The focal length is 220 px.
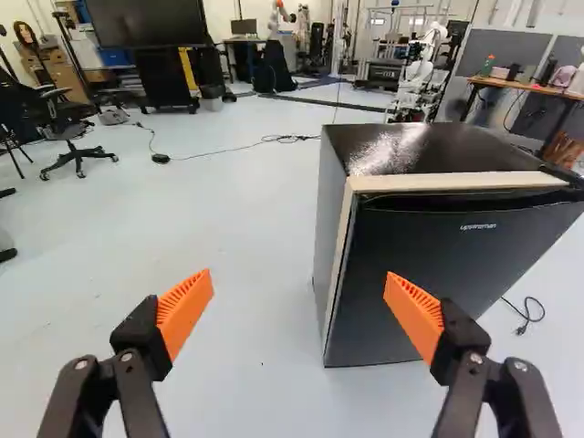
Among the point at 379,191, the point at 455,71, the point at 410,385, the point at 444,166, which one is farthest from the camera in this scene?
the point at 455,71

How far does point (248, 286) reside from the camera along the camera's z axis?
113.2 centimetres

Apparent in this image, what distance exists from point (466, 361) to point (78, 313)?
146.7 centimetres

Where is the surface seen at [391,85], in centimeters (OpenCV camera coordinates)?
(214.5, -341.4, 512.9)

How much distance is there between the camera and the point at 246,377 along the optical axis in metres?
0.822

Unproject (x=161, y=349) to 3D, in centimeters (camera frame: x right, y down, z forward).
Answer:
(-7.3, 6.4, 11.4)

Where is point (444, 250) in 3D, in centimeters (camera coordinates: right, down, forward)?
(29.3, 4.4, 44.2)

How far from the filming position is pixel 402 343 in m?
0.747

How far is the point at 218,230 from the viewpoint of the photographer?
1468 millimetres

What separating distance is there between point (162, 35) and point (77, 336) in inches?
146.37

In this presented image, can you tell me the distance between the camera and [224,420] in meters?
0.720

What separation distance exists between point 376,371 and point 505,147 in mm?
851

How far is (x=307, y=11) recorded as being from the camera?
20.413 feet

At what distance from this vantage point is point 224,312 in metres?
1.020

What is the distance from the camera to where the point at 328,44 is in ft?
22.625

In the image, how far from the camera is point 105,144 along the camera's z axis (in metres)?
2.645

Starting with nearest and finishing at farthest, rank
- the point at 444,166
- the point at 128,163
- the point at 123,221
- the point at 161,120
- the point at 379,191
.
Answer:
the point at 379,191, the point at 444,166, the point at 123,221, the point at 128,163, the point at 161,120

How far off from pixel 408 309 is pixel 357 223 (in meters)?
0.252

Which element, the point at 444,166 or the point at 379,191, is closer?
the point at 379,191

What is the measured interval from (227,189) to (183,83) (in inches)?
111.73

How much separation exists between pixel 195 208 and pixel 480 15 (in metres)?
8.260

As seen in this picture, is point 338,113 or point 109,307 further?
point 338,113

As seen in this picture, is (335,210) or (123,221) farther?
(123,221)
